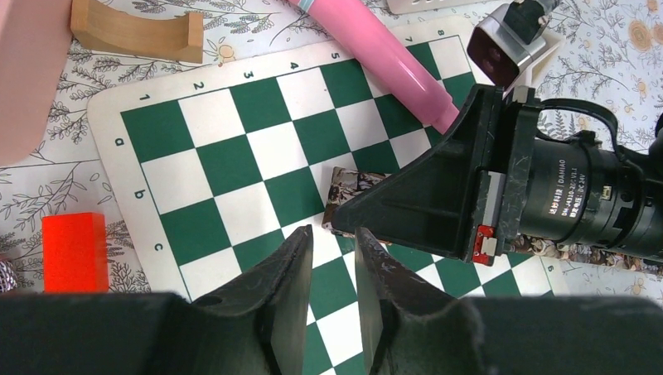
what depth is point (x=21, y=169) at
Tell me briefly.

Along the camera's viewing axis, point (x=21, y=169) is 22.0 centimetres out.

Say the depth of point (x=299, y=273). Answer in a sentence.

From where the picture was taken, point (x=299, y=273) is about 10.2 centimetres away.

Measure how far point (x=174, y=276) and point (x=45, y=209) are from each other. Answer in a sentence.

The real-world distance between point (x=174, y=276) and point (x=45, y=209) is approximately 8.8 centimetres.

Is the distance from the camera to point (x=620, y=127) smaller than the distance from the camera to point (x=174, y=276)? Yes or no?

No.

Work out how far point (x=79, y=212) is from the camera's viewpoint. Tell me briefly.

Judging by eye, point (x=79, y=212) is 22.6 centimetres from the camera.

